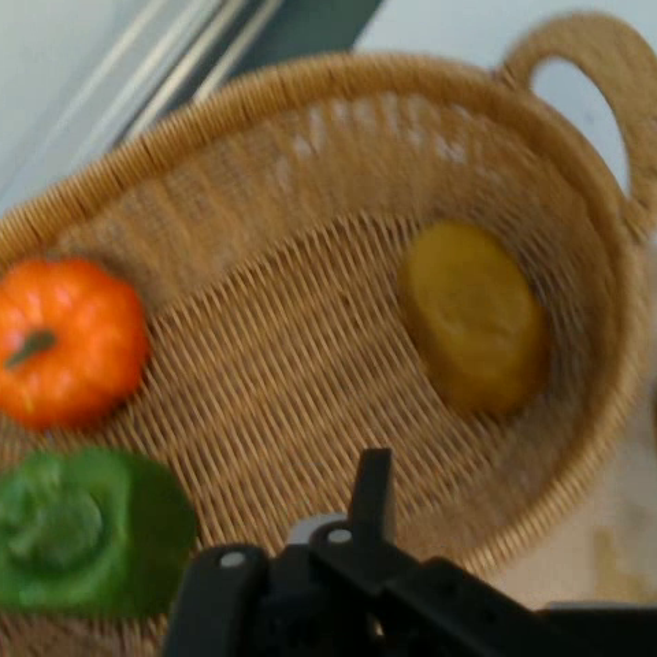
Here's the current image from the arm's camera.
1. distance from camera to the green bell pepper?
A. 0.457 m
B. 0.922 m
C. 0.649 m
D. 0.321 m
D.
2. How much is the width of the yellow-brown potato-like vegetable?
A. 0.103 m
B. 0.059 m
B.
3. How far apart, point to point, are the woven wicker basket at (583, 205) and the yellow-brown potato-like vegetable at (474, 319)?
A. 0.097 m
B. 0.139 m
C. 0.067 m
C.
